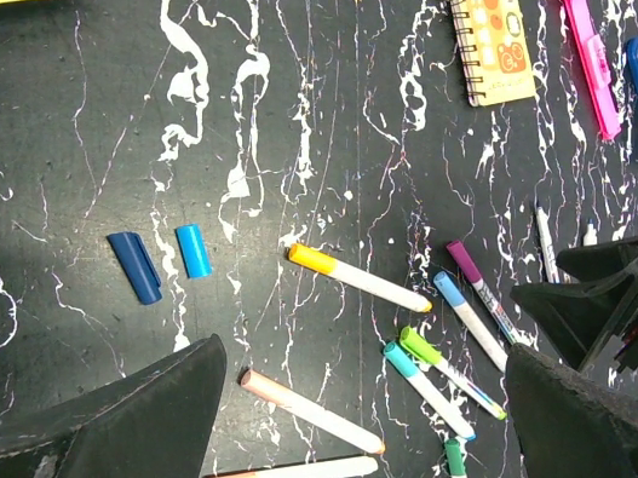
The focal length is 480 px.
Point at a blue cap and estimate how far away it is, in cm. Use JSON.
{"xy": [127, 245], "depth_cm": 25.0}
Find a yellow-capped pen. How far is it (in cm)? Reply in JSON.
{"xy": [302, 255], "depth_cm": 30.9}
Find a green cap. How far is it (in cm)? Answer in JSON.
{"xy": [413, 341], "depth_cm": 36.2}
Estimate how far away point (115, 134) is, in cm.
25.3
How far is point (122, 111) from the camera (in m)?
0.26
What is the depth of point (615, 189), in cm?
52.7
